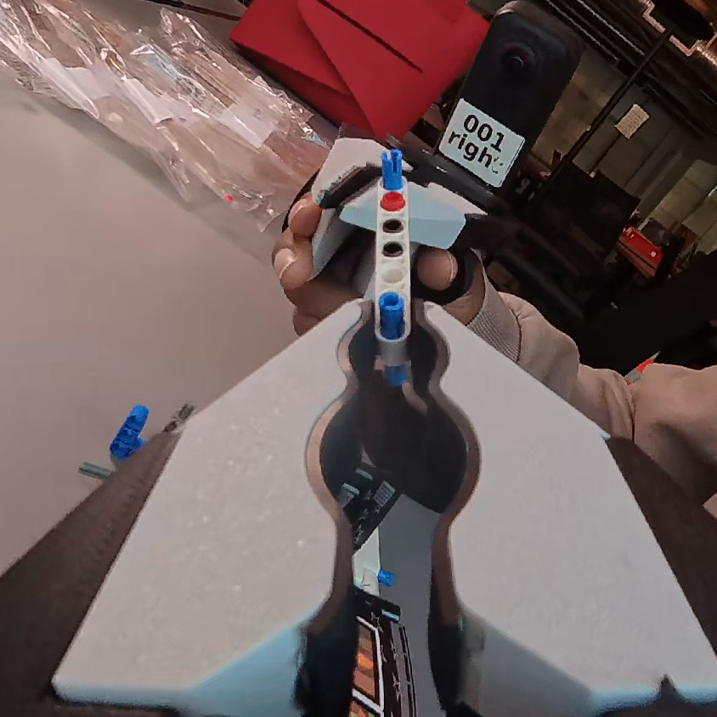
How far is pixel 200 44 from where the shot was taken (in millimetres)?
691

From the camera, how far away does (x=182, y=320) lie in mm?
416

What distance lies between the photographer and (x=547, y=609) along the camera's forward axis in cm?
7.0

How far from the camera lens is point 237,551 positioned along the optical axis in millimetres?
79

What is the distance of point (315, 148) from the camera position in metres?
0.68

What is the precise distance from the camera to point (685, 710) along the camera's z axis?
0.199ft

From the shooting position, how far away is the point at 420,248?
0.940ft

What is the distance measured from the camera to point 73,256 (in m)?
0.40

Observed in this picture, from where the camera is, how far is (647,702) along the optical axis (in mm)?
61
